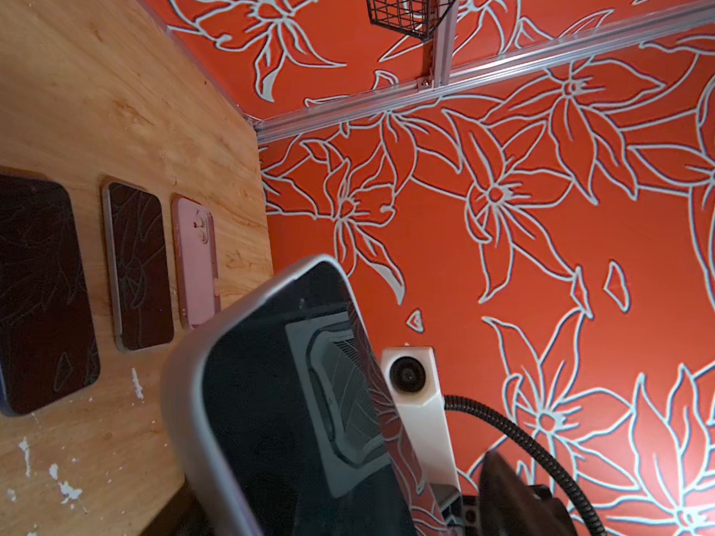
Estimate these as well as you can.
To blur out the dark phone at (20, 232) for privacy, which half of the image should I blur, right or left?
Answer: left
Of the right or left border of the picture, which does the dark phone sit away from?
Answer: right
